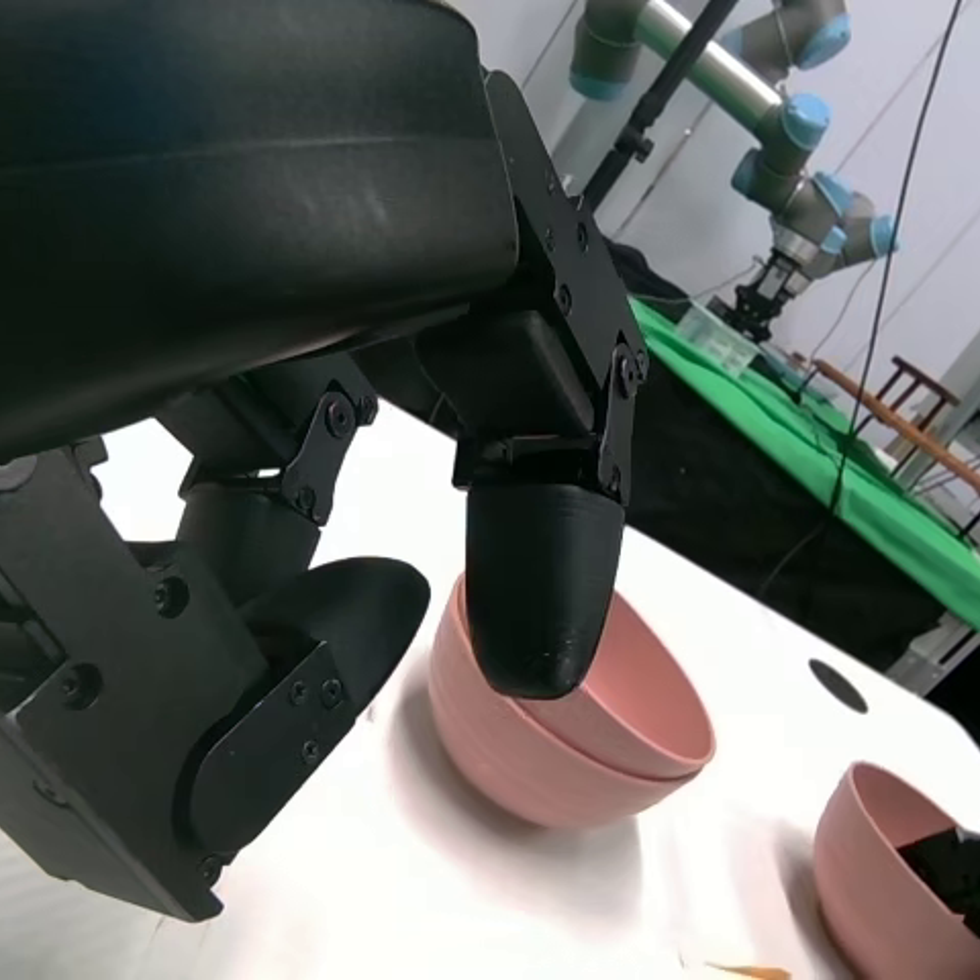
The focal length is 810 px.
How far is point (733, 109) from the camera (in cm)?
126.0
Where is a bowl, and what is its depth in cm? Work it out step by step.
Position in the image: (507, 754)
Edges: (431, 653), (626, 815)
Apparent span = sqrt((626 - 431)^2 + (815 - 653)^2) = 254 px
Real span: about 8.9 cm
Distance = focal length * real span / apparent span = 810 * 8.9 / 254 = 28.4 cm
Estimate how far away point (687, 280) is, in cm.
205.7
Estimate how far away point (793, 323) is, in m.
2.062
